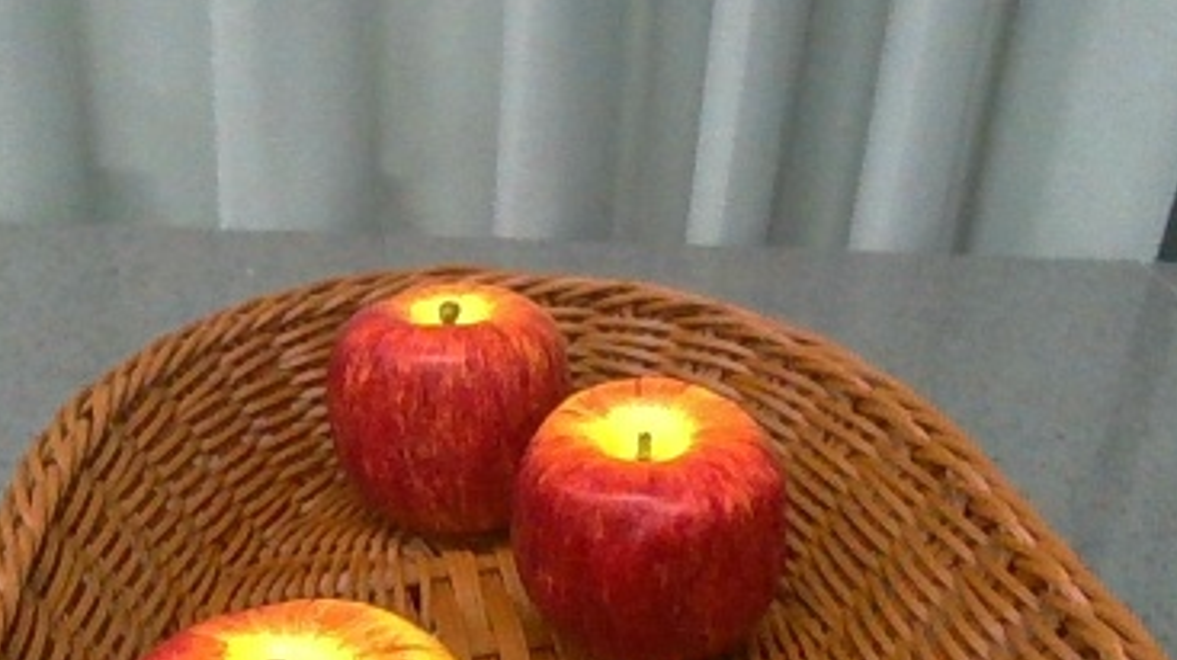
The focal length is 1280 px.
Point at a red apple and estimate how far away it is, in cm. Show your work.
Location: (447, 370)
Endpoints: (447, 286), (447, 533)
Apparent size = 533 − 286 = 247 px
True size ≈ 7.1 cm
Distance = focal length × true size ÷ apparent size = 1280 × 7.1 ÷ 247 = 36.8 cm
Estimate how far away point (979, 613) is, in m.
0.293
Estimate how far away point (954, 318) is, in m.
0.586
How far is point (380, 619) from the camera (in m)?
0.247
